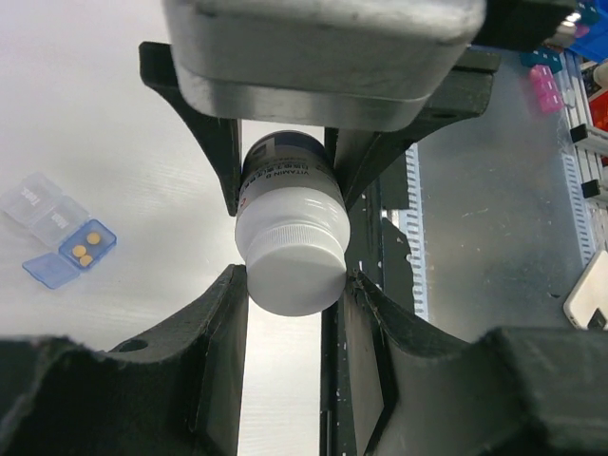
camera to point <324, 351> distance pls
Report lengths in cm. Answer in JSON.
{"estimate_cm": 39.5}
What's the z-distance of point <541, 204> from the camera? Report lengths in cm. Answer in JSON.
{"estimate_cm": 61.4}
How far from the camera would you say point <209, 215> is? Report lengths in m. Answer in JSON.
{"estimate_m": 0.378}
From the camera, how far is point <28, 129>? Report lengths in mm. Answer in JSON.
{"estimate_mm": 329}
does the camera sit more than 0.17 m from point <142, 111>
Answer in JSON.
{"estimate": true}
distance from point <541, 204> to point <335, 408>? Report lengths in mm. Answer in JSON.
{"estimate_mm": 487}
